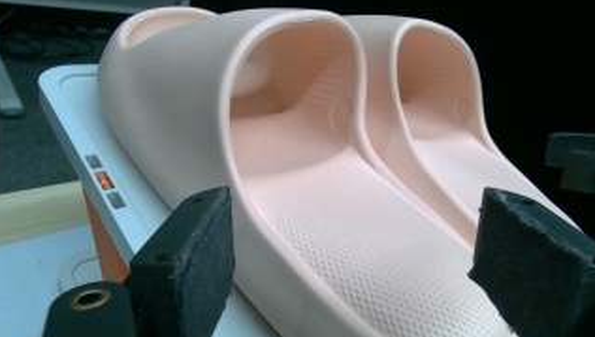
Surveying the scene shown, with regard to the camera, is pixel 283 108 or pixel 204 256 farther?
pixel 283 108

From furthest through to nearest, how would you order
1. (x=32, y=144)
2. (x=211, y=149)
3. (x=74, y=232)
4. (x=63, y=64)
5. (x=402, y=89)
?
1. (x=63, y=64)
2. (x=32, y=144)
3. (x=74, y=232)
4. (x=402, y=89)
5. (x=211, y=149)

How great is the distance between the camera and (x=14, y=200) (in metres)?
0.39

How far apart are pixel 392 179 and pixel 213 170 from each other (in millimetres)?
83

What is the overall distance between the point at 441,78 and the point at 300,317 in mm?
197

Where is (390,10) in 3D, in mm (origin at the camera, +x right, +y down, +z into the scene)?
(316, -533, 1388)

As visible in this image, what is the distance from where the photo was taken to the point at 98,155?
18.7cm

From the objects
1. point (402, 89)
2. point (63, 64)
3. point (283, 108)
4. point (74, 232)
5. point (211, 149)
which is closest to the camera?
point (211, 149)

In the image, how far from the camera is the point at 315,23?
0.18 meters

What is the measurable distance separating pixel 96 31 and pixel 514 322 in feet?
8.11

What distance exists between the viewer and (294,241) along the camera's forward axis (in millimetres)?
137

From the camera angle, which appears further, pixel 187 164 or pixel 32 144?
pixel 32 144

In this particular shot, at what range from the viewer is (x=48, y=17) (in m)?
2.02

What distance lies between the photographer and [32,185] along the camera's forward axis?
1282 millimetres

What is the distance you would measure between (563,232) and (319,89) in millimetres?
155

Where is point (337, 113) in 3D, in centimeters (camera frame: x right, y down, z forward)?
(2.0, -2.7, 20.4)

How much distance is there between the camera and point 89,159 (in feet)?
0.60

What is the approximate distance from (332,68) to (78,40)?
2.22m

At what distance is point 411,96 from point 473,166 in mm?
81

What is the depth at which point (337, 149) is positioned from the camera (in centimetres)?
19.8

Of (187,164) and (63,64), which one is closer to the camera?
(187,164)

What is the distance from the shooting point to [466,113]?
0.26m

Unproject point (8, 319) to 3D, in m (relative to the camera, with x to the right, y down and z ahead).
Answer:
(-0.199, 0.104, 0.286)
